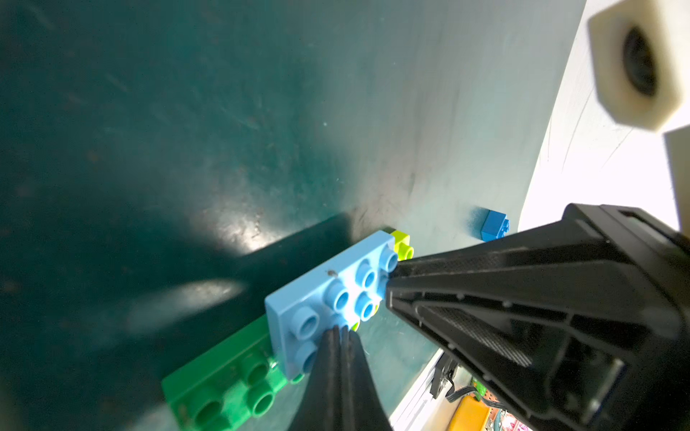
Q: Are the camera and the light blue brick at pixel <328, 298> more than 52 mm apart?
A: Yes.
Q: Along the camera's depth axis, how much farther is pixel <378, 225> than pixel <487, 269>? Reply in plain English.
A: 31 mm more distance.
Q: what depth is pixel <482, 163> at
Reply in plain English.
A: 231 mm from the camera.
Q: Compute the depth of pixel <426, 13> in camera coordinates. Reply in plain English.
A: 111 mm, roughly.
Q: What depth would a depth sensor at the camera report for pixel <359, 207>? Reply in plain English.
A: Estimated at 114 mm.
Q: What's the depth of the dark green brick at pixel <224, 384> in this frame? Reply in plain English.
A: Around 75 mm.
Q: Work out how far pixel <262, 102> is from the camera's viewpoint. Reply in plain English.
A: Estimated at 70 mm.
